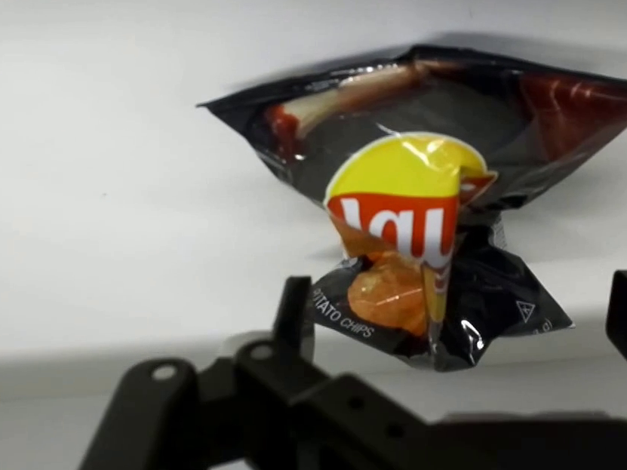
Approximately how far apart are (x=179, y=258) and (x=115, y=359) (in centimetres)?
14.4

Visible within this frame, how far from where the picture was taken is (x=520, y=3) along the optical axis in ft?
0.536

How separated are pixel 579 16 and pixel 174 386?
0.158 m

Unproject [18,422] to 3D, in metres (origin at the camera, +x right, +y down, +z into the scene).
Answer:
(-0.225, 0.144, 0.443)

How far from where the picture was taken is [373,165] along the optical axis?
0.539ft

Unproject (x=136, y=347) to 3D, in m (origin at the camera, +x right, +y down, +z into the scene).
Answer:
(-0.114, 0.073, 0.369)

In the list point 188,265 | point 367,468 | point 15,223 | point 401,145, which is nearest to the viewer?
point 367,468

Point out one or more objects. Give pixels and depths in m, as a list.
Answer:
- packet (431, 194): 0.161 m

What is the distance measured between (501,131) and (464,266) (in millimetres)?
68

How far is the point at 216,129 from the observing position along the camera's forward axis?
0.207 meters

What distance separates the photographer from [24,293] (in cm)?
31.1

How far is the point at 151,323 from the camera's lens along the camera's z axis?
34.0 centimetres

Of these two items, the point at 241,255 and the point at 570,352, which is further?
the point at 570,352

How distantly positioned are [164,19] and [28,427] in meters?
0.383

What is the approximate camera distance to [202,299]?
0.315 m

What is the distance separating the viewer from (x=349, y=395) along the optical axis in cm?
9.3

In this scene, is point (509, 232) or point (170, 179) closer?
point (170, 179)

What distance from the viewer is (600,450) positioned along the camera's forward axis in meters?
0.082
